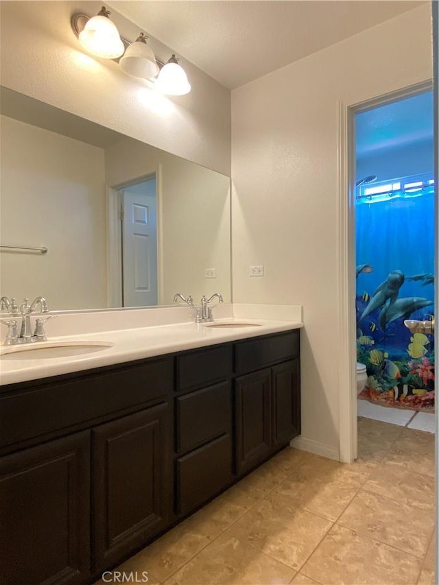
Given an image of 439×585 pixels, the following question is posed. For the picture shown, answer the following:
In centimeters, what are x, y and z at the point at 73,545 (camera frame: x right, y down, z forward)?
(-44, 75, 101)

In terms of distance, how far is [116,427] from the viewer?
1116 millimetres

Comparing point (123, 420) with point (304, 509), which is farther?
point (304, 509)

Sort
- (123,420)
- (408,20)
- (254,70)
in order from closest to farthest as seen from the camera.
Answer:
(123,420), (408,20), (254,70)

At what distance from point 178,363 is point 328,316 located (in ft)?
3.51

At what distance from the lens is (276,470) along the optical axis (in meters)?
1.88

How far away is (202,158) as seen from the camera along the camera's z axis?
2.25 meters

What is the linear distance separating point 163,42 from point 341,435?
2476 mm

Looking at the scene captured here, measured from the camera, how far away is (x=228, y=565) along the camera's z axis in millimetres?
1227

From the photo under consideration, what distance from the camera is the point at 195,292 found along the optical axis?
227 cm

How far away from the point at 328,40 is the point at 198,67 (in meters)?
0.79

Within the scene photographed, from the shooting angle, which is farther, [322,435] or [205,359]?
[322,435]

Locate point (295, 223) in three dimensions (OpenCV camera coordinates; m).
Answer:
(0.48, -0.44, 2.13)

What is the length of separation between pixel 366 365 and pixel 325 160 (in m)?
2.09

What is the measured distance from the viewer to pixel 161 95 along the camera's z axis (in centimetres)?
195

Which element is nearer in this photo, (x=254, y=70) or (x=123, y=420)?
(x=123, y=420)

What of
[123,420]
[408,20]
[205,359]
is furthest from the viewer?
[408,20]

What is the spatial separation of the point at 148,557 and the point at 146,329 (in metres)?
0.99

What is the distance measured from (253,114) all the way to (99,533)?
2438 millimetres

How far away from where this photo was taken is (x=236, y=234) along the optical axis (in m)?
2.43

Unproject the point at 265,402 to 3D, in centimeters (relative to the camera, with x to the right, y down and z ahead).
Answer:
(25, 59, 182)

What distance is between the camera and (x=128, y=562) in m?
1.24

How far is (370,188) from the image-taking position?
329 cm
